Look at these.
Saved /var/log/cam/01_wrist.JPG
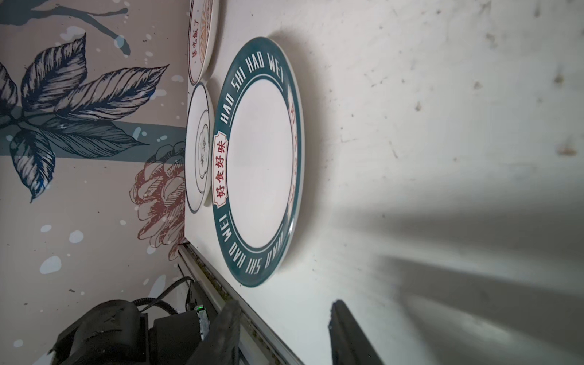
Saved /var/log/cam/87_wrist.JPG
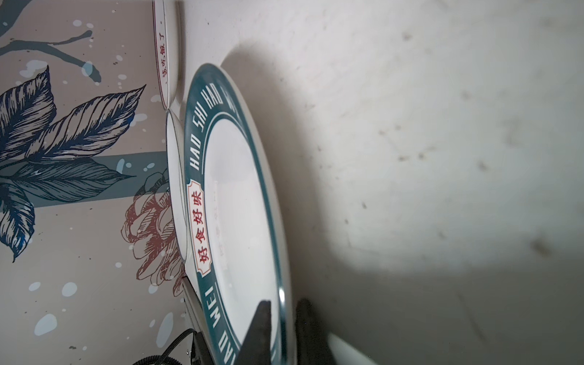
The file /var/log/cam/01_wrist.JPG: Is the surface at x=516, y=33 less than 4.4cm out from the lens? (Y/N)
N
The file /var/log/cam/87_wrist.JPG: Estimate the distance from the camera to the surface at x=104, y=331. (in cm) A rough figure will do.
49
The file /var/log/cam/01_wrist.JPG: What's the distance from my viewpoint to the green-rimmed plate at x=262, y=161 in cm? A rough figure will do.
21
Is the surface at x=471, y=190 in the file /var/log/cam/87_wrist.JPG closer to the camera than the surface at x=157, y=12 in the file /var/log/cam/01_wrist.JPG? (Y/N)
Y
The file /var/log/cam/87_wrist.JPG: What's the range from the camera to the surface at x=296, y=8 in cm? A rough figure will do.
7
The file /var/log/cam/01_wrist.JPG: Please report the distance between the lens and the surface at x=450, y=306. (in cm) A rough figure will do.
9
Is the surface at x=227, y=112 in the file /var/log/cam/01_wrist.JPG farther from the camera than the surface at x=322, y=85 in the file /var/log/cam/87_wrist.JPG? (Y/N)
Y
